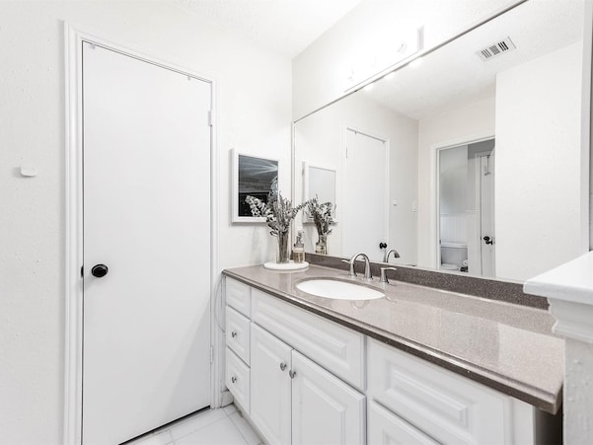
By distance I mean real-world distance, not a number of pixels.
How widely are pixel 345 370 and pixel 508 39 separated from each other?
1.32m

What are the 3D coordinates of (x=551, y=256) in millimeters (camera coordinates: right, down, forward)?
(865, 114, 904)

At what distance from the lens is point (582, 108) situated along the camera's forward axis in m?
0.79

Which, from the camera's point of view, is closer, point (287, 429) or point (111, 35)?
point (287, 429)

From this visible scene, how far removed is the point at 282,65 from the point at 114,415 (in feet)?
7.86

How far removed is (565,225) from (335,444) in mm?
1043

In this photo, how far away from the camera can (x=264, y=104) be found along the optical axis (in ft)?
6.31

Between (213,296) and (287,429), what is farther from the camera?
(213,296)

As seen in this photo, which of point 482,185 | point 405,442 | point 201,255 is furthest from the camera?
point 201,255

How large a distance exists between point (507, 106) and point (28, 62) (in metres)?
1.99

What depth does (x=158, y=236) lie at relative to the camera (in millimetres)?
1497

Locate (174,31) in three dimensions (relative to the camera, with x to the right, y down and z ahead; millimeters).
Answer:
(-708, -1108, 1562)

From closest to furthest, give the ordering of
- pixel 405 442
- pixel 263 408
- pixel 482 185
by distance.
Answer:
pixel 405 442
pixel 482 185
pixel 263 408

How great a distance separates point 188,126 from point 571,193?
1.75 metres

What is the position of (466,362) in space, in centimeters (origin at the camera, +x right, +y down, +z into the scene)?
(36, 30, 57)

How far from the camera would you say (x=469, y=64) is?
1.12m

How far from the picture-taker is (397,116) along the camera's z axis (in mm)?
1457

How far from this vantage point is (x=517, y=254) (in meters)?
0.99

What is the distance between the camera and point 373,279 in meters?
1.44

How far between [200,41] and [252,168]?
2.66 ft

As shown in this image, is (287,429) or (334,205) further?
(334,205)

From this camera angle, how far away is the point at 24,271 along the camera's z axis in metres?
1.18

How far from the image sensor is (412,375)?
681 millimetres
